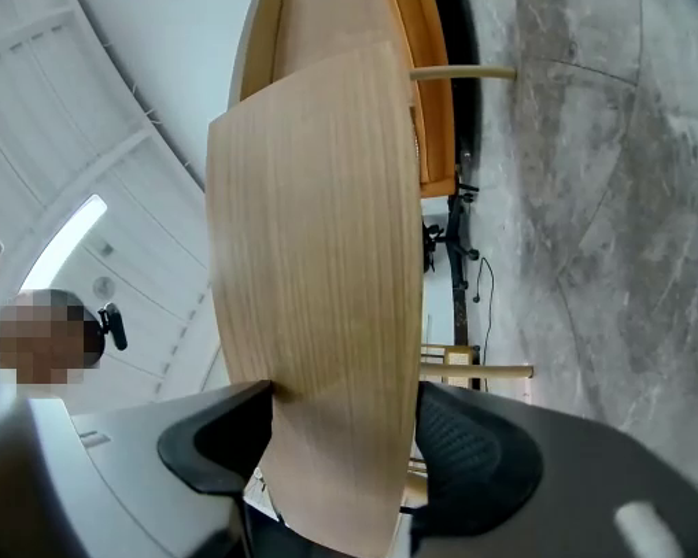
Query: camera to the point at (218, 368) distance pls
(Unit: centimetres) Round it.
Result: That's 200 centimetres.
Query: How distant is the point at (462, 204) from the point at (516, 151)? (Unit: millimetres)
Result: Around 736 millimetres, point to point.
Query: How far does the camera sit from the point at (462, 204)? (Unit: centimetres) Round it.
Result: It's 124 centimetres away.
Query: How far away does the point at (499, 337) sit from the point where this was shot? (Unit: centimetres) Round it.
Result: About 73 centimetres.
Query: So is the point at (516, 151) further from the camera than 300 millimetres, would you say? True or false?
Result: True
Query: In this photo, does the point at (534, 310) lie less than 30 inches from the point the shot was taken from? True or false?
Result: True
